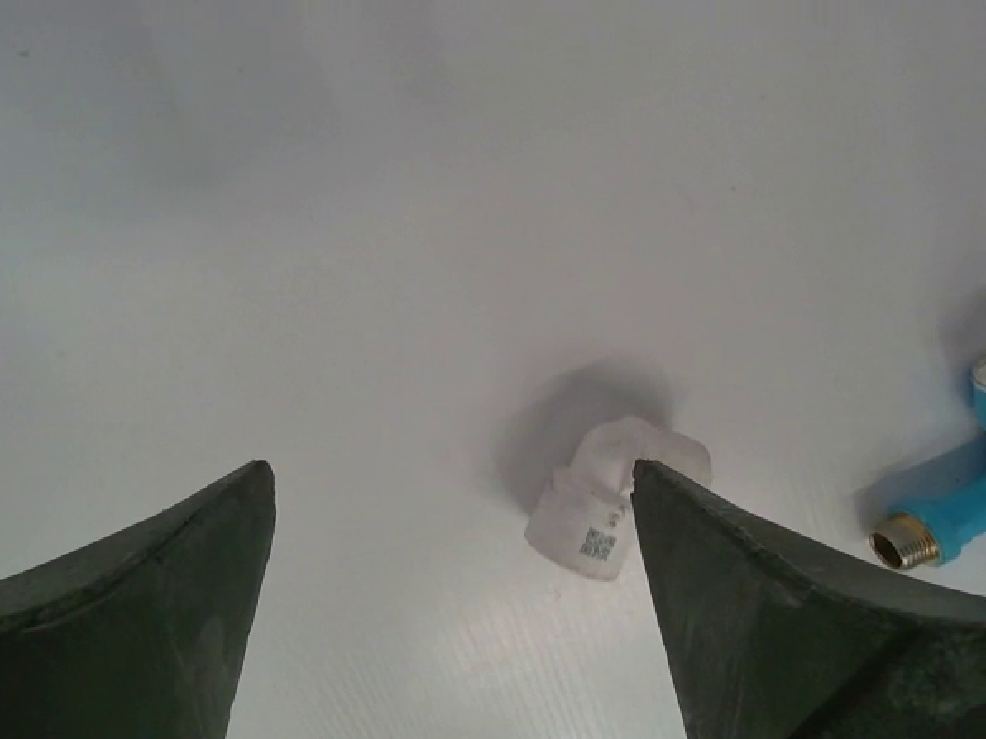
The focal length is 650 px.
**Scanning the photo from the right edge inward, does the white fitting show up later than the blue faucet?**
yes

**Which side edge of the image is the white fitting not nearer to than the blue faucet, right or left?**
right

